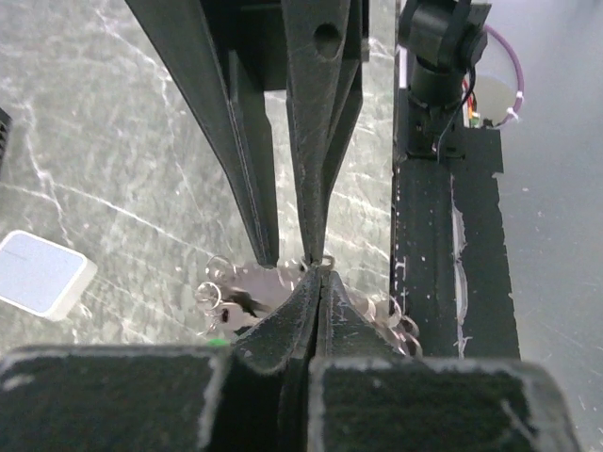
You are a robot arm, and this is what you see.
Say whether the arm needs to shift left or right to align with the small white box at (35, 273).

Hmm, left.

How far is the small white box at (35, 273) beyond where the jaws currently end, along the gripper axis? Measure in mm.

The small white box at (35, 273): 140 mm.

